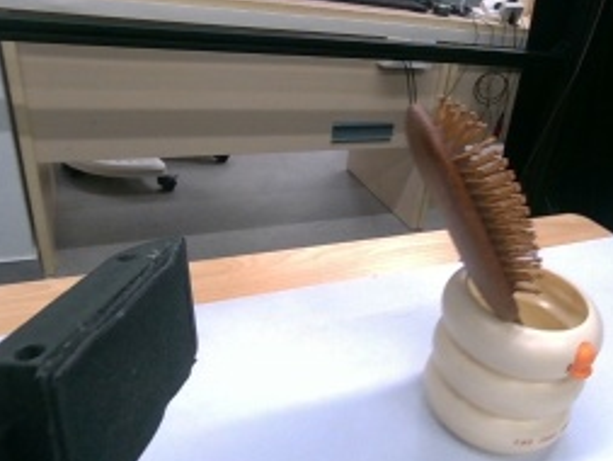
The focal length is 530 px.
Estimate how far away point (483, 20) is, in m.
1.70
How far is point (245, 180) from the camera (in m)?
2.08
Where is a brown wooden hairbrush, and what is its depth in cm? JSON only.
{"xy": [459, 156], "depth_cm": 25.5}
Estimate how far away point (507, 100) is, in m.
1.82
